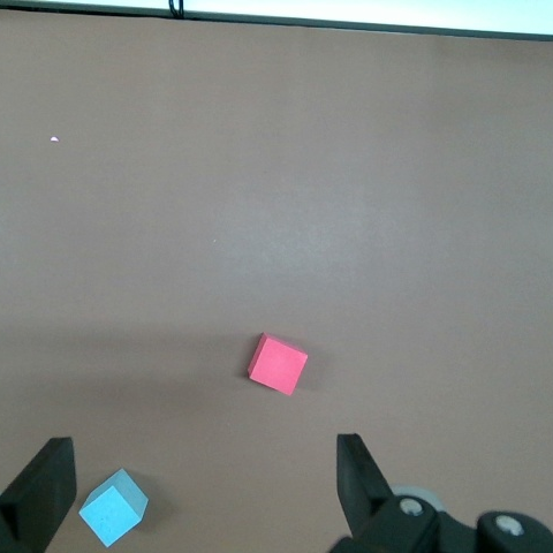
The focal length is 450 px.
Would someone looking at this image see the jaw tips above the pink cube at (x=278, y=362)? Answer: no
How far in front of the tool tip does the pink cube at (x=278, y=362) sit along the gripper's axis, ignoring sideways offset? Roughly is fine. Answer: 0.41 meters
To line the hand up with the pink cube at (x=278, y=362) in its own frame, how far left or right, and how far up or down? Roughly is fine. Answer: right by 0.07 meters, down by 0.10 meters
